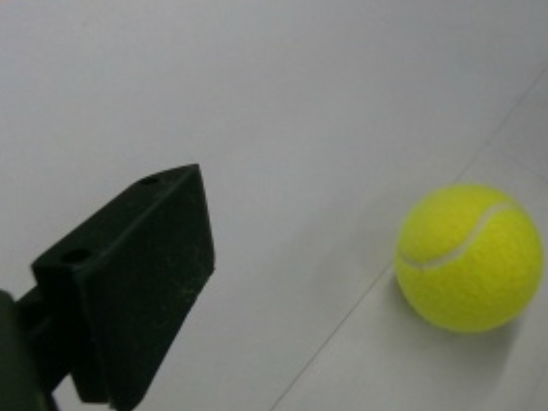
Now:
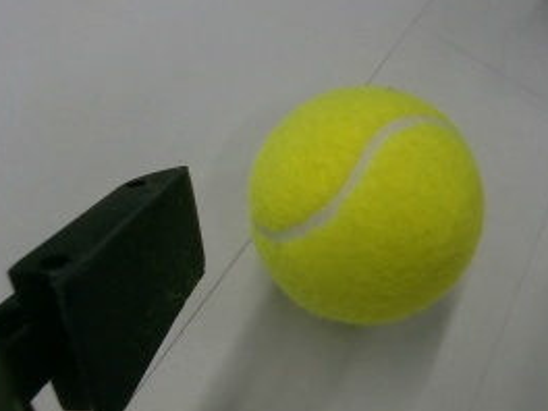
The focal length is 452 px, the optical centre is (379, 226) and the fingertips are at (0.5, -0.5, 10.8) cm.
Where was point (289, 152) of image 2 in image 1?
[434, 216]
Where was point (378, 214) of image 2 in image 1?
[487, 255]
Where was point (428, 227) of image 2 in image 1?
[514, 265]
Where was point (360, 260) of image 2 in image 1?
[474, 281]
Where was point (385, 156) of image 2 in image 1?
[491, 223]
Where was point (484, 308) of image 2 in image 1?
[537, 340]
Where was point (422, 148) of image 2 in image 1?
[511, 221]
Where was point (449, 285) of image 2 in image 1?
[521, 308]
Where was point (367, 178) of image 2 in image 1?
[481, 234]
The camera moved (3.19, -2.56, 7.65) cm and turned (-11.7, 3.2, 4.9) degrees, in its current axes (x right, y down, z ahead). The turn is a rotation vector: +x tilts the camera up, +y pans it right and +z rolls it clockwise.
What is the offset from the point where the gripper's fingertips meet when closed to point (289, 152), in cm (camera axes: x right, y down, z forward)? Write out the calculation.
In image 1: (434, 216)
Lens distortion: small
With the camera's turn undone = (434, 216) rotated by (11.7, -3.2, -4.9) degrees = (405, 119)
Shift in x = 405 − 289 = 116 px
Pixels from centre = 405 − 379 = 26 px
Depth = (focal length × move right − pixels from centre × move ahead) / shift = (452 × 3.19 − 26 × 7.65) / 116 = (1441.88 − 198.9) / 116 = 1242.98 / 116 = 10.7 cm
Right of the camera = (x − centre x) × depth / focal length = (289 − 379) × 10.7 / 452 = -2.1 cm
Down from the camera = (y − centre y) × depth / focal length = (152 − 226) × 10.7 / 452 = -1.8 cm
Offset = (right, down, depth) − fingertips = (-2.1, -1.8, 10.7) − (0.5, -0.5, 10.8) = (-2.6, -1.3, -0.1) cm
Is that point where the fingertips would close? maybe
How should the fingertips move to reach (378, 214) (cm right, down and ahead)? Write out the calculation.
In image 1: (487, 255)
Lens distortion: small
With the camera's turn undone = (487, 255) rotated by (11.7, -3.2, -4.9) degrees = (460, 154)
Shift in x = 460 − 378 = 82 px
Pixels from centre = 460 − 379 = 81 px
Depth = (focal length × move right − pixels from centre × move ahead) / shift = (452 × 3.19 − 81 × 7.65) / 82 = (1441.88 − 619.65) / 82 = 822.23 / 82 = 10.0 cm
Right of the camera = (x − centre x) × depth / focal length = (378 − 379) × 10.0 / 452 = 0.0 cm
Down from the camera = (y − centre y) × depth / focal length = (214 − 226) × 10.0 / 452 = -0.3 cm
Offset = (right, down, depth) − fingertips = (0.0, -0.3, 10.0) − (0.5, -0.5, 10.8) = (-0.5, 0.2, -0.8) cm
Is that point where the fingertips would close? yes
